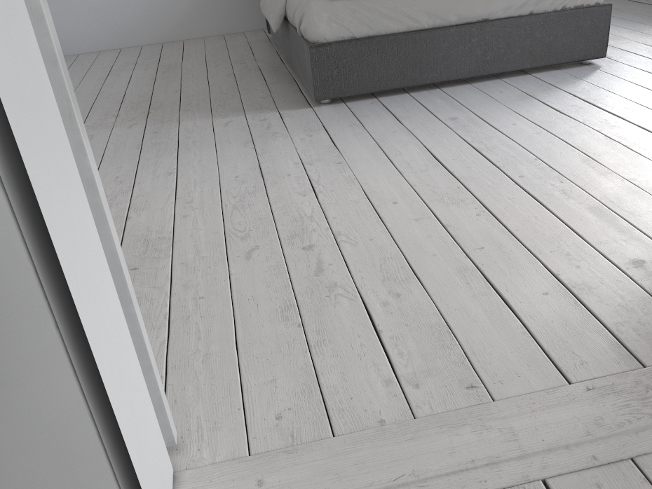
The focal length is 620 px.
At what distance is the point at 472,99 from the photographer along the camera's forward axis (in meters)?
3.11

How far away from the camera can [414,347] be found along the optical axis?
58.2 inches

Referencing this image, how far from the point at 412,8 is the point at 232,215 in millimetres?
1580

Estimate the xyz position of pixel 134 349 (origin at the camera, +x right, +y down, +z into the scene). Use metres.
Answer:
(-0.33, 0.18, 1.08)

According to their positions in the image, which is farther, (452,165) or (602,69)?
(602,69)

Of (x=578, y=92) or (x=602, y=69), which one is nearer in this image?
(x=578, y=92)

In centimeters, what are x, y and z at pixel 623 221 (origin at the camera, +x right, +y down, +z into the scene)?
(92, -7, 190)

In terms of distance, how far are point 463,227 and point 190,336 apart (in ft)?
3.01

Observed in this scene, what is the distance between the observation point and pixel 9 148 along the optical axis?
0.73 metres

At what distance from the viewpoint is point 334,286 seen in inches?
68.7

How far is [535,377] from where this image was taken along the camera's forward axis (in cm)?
135

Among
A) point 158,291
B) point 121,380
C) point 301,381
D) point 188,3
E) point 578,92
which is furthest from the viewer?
point 188,3

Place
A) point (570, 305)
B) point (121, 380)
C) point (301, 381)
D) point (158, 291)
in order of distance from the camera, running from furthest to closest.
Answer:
point (158, 291) > point (570, 305) > point (301, 381) > point (121, 380)

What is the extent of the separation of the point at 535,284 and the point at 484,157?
3.06 feet

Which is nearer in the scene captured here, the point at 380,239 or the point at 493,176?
the point at 380,239

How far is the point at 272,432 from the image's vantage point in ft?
4.22

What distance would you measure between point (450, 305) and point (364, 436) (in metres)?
0.50

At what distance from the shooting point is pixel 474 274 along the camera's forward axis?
172 cm

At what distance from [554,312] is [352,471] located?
689 mm

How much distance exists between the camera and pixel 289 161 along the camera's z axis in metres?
2.61

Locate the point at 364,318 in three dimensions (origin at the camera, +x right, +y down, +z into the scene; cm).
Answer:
(10, 19, 160)

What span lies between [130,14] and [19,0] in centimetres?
485

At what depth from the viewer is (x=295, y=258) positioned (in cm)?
191
